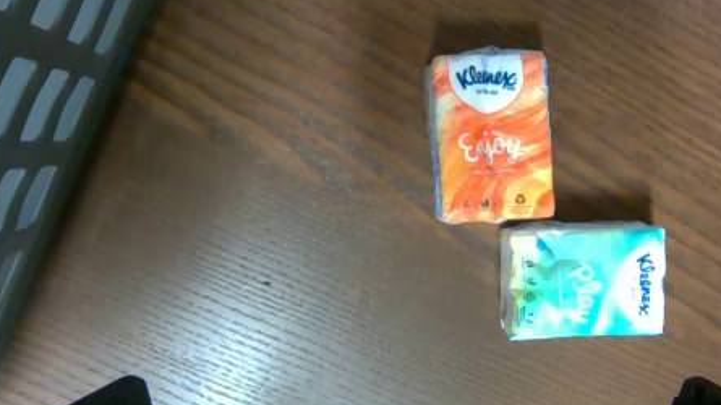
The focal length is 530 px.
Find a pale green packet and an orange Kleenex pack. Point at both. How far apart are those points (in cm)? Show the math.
Pale green packet: pixel (582, 269), depth: about 23.7 cm
Orange Kleenex pack: pixel (488, 83), depth: about 22.9 cm
Difference across the image: about 9.3 cm
Depth difference = 23.7 - 22.9 = 0.8 cm
Distance = sqrt(difference across the image^2 + depth difference^2) = sqrt(9.3^2 + 0.8^2) = 9.3 cm
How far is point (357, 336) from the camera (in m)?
0.264
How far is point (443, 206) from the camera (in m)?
0.233
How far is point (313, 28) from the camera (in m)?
0.248
